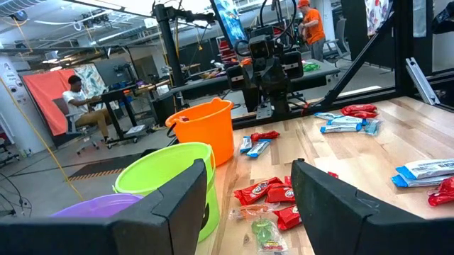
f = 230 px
Input: From the camera's view, which way should the gripper move to get away from the red wrapper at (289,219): left or right?
Output: left
Input: If the red wrapper were slid left in the camera's view with the gripper held still, would the two get closer?
Output: yes
Input: In a horizontally flipped, selfie-style version of this photo, is the purple bucket at (104,205) on the right or left?
Output: right
